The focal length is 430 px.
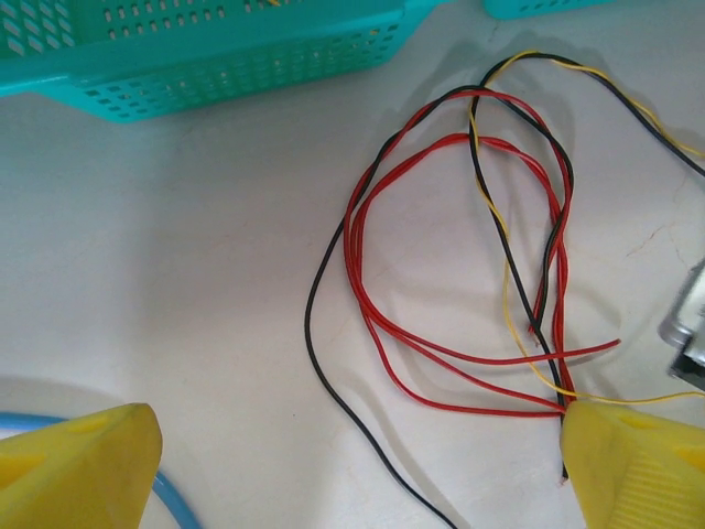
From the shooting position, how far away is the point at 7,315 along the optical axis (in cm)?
25.1

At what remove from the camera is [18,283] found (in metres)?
0.26

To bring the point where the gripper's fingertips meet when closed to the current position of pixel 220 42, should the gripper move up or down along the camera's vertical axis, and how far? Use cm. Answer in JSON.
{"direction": "up", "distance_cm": 12.6}

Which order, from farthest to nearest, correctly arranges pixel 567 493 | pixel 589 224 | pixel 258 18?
pixel 589 224, pixel 567 493, pixel 258 18

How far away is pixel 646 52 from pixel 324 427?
34.3 centimetres

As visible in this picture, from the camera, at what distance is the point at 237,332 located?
0.850 ft

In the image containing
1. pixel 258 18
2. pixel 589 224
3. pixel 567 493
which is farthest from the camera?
pixel 589 224

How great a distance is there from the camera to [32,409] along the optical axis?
0.24m

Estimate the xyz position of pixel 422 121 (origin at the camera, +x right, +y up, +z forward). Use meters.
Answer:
(0.046, 0.095, 0.290)

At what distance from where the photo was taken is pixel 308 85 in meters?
0.29

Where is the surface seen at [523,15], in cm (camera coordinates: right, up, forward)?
(12.0, 17.4, 30.1)

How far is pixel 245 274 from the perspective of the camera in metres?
0.27

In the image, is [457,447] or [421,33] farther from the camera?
[421,33]

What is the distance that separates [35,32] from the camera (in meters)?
0.23

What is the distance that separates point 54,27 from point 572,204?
0.34 meters

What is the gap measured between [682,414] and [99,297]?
0.37 m

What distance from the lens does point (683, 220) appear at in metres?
0.29

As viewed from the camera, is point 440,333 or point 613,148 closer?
point 440,333

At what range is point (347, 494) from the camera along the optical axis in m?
0.25

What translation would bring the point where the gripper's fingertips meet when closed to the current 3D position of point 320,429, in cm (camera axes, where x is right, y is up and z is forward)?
(-2.1, -6.2, 16.0)

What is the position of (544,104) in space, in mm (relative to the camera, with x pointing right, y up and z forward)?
(133, 111, 298)

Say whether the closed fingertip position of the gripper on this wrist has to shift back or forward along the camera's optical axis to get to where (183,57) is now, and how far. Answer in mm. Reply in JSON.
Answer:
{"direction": "forward", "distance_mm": 82}

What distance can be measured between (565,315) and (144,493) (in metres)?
0.26

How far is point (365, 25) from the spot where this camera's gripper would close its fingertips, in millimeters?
168

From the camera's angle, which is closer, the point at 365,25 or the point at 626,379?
the point at 365,25

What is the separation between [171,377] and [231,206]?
108 millimetres

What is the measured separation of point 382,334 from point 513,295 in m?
0.09
